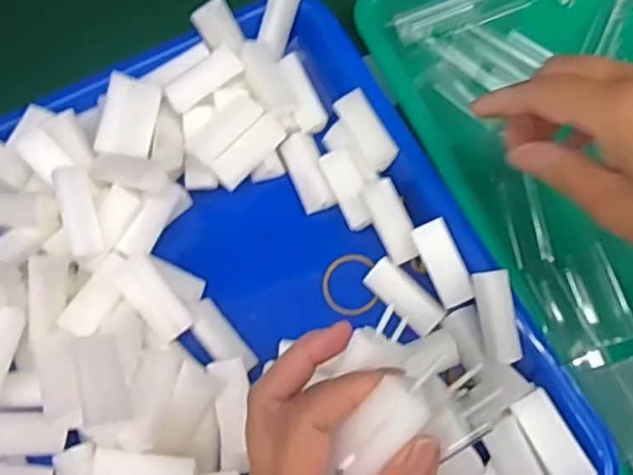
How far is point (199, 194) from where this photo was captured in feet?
1.206

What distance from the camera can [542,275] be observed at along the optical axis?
0.347 meters

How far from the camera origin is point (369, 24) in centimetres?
38.0

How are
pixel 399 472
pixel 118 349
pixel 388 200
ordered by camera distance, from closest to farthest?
pixel 399 472 → pixel 118 349 → pixel 388 200

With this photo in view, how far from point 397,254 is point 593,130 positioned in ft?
0.401

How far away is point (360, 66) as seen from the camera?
37.2 cm

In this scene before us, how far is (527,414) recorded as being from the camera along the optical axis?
0.302m

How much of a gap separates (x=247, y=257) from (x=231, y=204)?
1.30 inches

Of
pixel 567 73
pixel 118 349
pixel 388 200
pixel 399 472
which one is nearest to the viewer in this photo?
pixel 399 472

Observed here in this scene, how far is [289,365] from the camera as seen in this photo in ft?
0.828

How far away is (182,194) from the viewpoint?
1.168 feet

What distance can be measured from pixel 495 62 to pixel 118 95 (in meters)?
0.219

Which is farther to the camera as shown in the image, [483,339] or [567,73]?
[483,339]

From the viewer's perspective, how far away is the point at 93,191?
1.102 feet

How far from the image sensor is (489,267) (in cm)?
32.9

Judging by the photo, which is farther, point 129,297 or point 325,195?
point 325,195

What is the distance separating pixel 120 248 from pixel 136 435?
0.097 m

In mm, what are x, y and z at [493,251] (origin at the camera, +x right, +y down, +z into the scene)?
(94, 7, 336)

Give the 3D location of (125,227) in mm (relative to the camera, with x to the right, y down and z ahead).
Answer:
(-99, -5, 332)

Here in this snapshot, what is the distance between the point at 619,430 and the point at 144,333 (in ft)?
0.796

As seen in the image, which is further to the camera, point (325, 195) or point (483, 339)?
point (325, 195)

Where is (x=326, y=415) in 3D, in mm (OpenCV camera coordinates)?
(3, 61, 218)

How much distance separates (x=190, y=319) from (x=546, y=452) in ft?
0.612
